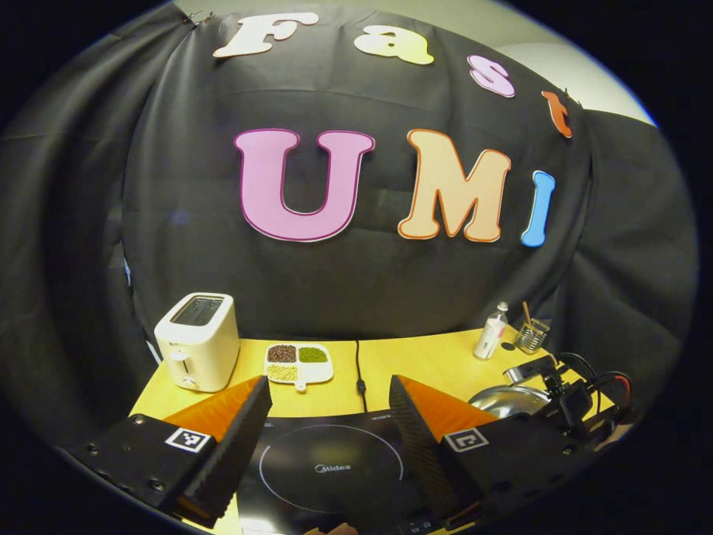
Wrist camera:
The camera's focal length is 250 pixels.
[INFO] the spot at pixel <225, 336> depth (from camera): 43 centimeters
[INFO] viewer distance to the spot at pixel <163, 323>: 34 centimeters
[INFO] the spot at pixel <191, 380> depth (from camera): 34 centimeters
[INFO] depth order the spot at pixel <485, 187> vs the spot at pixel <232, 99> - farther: the spot at pixel <485, 187>
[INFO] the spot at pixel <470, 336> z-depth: 72 centimeters
